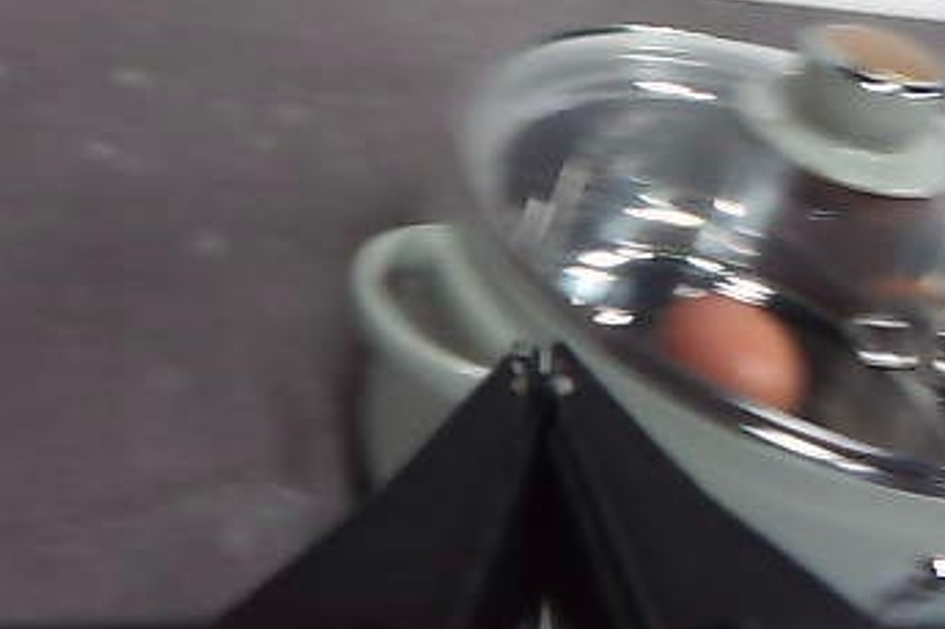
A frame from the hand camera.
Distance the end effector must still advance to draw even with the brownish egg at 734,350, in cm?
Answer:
25.2 centimeters.
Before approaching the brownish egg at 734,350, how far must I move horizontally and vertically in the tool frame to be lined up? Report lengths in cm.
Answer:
Right 6.6 centimeters, then down 14.3 centimeters.
